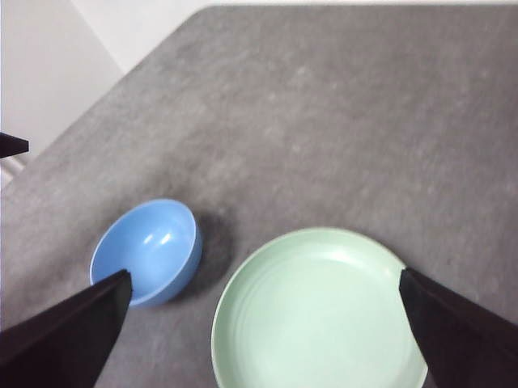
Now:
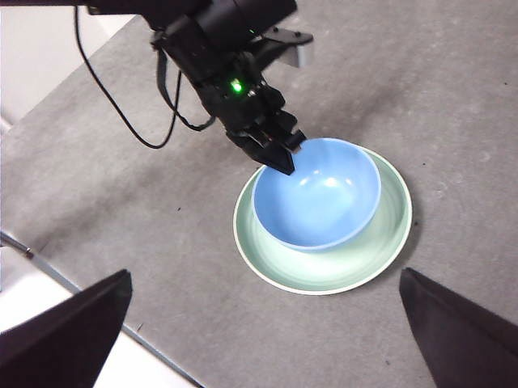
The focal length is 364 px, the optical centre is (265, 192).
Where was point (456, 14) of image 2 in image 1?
[484, 63]
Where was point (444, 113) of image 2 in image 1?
[473, 193]
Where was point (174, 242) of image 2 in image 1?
[147, 348]
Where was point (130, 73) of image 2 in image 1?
[125, 128]
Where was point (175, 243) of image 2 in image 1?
[148, 349]
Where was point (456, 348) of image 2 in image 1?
on the gripper
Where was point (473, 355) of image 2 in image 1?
on the gripper
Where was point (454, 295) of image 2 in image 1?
on the gripper
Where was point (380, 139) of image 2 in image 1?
[393, 224]
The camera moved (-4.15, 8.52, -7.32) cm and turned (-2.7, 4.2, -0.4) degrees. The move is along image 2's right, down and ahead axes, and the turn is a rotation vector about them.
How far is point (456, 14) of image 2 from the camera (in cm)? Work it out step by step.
Same point in image 1: (484, 63)
Lens distortion: small
Corrected for the turn = (484, 63) rotated by (2.7, -4.2, 0.4) degrees = (453, 50)
Disparity in y = 50 − 14 = 36 px
Pixels from centre = 50 − 192 = -142 px
Depth = (focal length × move down − pixels from centre × move ahead) ÷ disparity = (364 × 8.52 − (-142) × (-7.32)) ÷ 36 = (3101.28 − 1039.44) ÷ 36 = 2061.84 ÷ 36 = 57.3 cm
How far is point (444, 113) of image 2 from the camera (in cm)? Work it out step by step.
Same point in image 1: (473, 193)
Lens distortion: small
Corrected for the turn = (473, 193) rotated by (2.7, -4.2, 0.4) degrees = (439, 177)
Disparity in y = 177 − 113 = 64 px
Pixels from centre = 177 − 192 = -15 px
Depth = (focal length × move down − pixels from centre × move ahead) ÷ disparity = (364 × 8.52 − (-15) × (-7.32)) ÷ 64 = (3101.28 − 109.8) ÷ 64 = 2991.48 ÷ 64 = 46.7 cm
